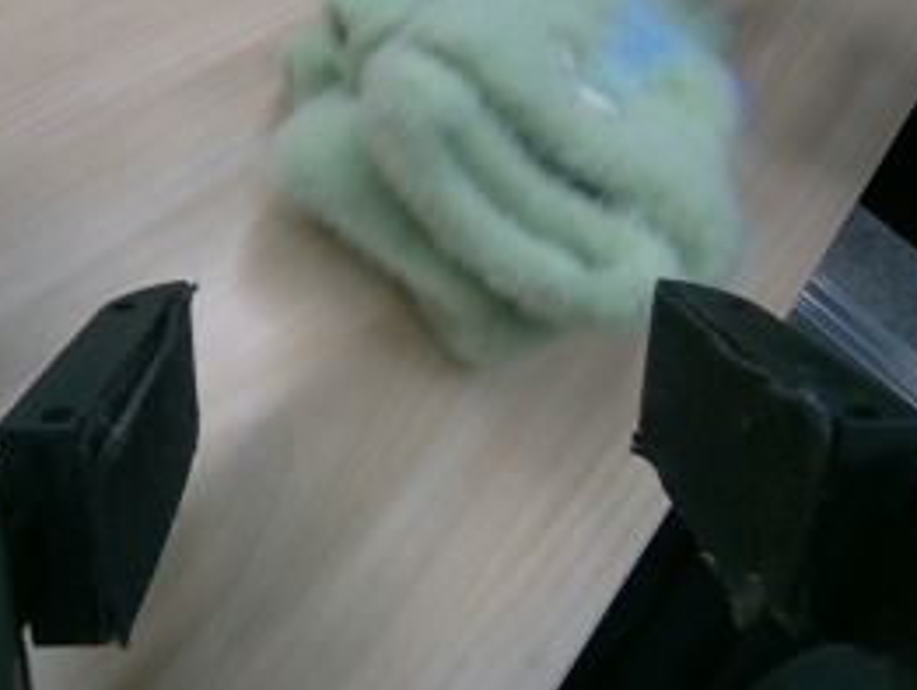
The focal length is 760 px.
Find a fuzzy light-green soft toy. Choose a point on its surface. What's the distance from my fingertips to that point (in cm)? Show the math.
Where the fingertips would meet: at (429, 327), depth ≈ 11.4 cm
Fuzzy light-green soft toy: at (505, 138), depth ≈ 12.9 cm
Ahead = object depth - fingertip depth = 12.9 - 11.4 = 1.5 cm
Right of the fingertips ≈ 1.4 cm
Down from the fingertips ≈ -3.1 cm
Straight-line distance = √(ahead² + right² + down²) = √(1.5² + 1.4² + (-3.1)²) = 3.7 cm
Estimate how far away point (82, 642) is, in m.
0.069
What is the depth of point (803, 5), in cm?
25.8
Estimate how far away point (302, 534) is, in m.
0.126
